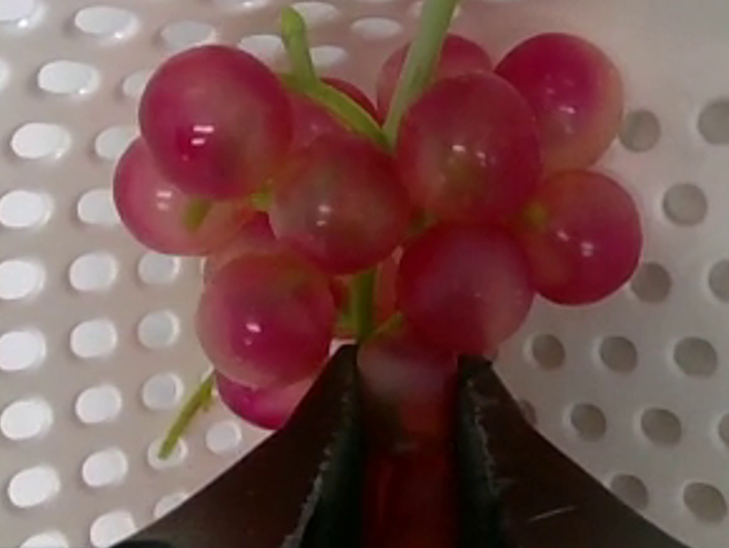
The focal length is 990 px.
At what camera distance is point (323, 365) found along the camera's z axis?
0.475ft

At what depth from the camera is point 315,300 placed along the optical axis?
0.463 feet

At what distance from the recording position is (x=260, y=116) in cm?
13.6

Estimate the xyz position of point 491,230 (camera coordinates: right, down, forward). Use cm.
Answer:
(1.7, -0.6, 13.4)

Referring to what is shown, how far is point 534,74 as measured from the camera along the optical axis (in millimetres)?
135

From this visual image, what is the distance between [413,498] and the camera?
13.2cm

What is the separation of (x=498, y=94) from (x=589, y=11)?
2.1cm

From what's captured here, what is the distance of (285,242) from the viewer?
142mm

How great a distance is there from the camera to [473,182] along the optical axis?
129 mm

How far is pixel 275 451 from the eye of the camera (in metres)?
0.122

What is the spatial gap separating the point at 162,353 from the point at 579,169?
0.086 m

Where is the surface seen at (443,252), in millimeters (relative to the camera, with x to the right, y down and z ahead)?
(11, -3, 134)

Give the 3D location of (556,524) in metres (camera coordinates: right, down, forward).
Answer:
(0.019, 0.025, 0.096)

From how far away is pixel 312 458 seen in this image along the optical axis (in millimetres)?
119

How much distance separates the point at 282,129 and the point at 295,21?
0.016 meters

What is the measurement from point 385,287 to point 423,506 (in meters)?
0.032
